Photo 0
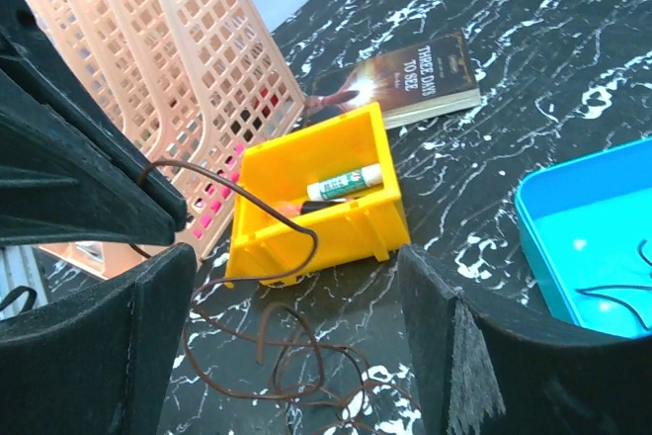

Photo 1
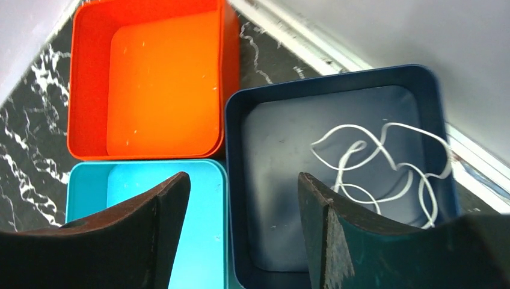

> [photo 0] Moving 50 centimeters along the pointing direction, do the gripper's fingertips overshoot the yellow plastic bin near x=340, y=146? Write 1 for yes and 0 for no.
1
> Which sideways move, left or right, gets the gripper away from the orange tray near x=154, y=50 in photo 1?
right
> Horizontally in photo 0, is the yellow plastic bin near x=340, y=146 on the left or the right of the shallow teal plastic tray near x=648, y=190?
left
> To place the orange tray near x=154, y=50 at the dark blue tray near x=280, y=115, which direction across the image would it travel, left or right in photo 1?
right
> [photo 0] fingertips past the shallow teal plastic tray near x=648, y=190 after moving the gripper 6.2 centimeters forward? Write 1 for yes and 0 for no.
0
